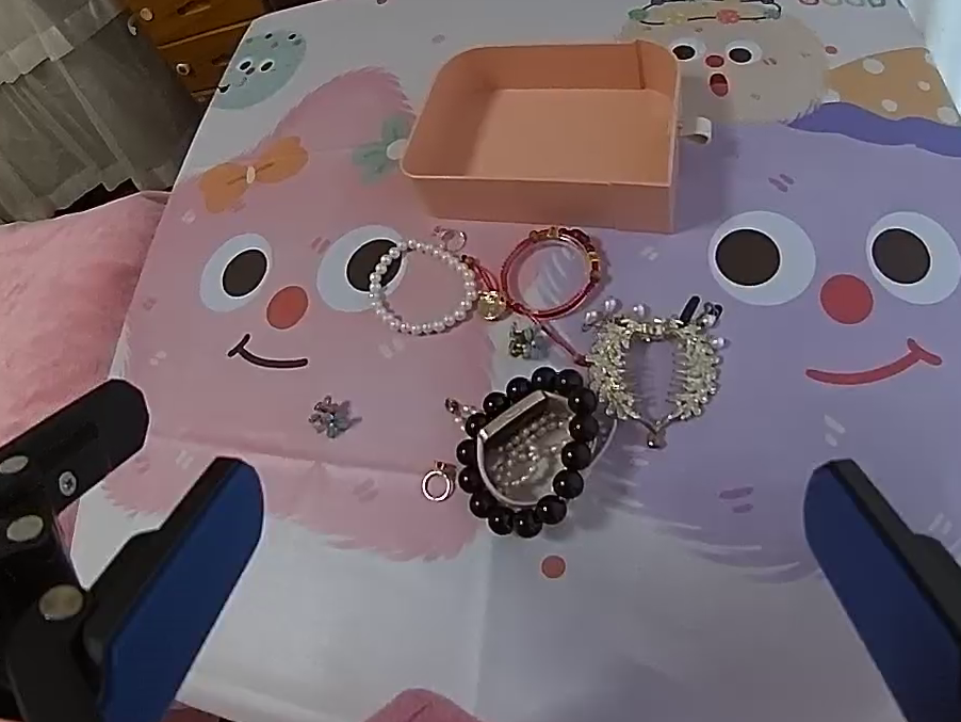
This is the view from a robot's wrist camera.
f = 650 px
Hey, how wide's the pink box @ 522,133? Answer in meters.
Approximately 0.184 m
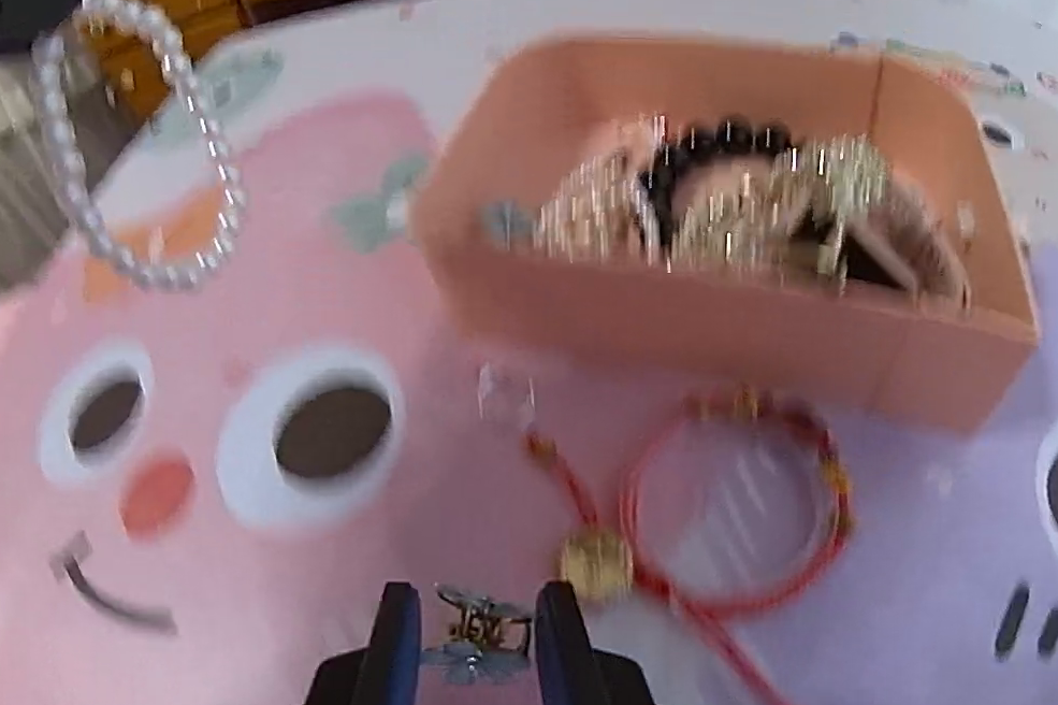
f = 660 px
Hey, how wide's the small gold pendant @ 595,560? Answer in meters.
Approximately 0.019 m
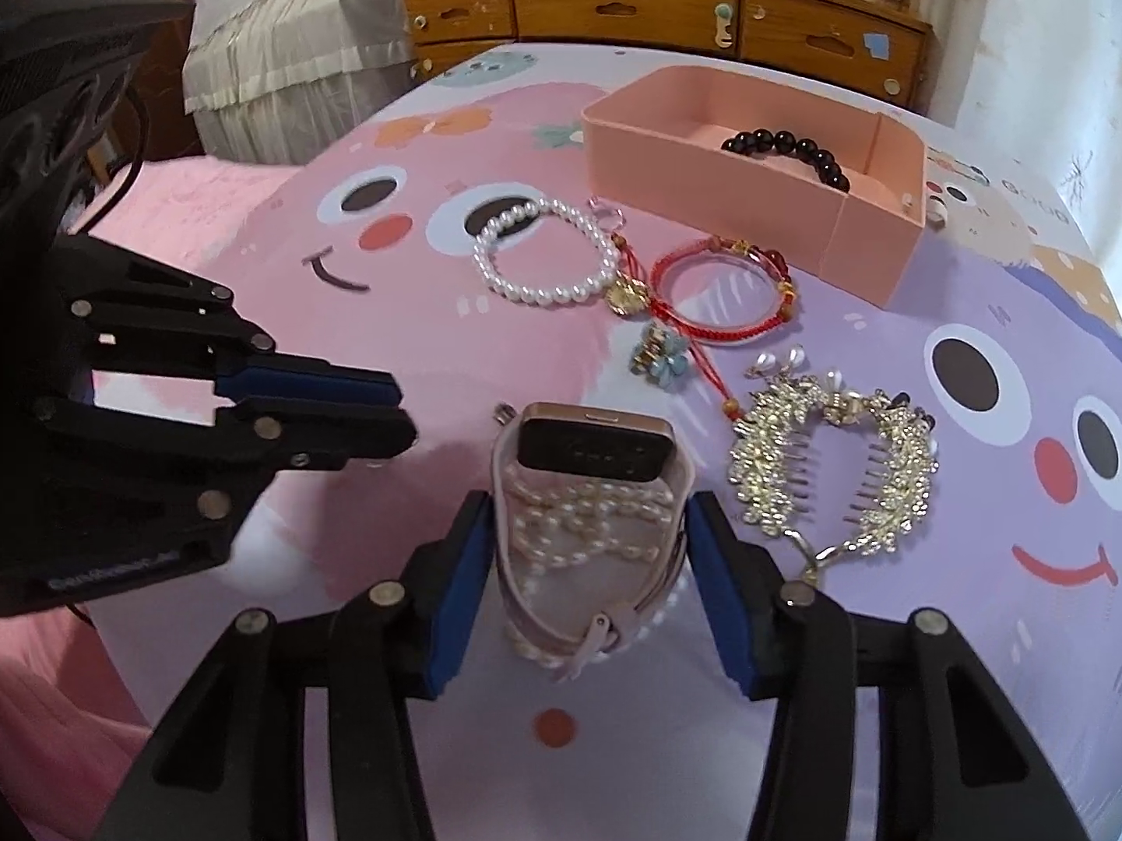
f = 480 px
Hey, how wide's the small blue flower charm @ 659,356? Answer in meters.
Approximately 0.020 m
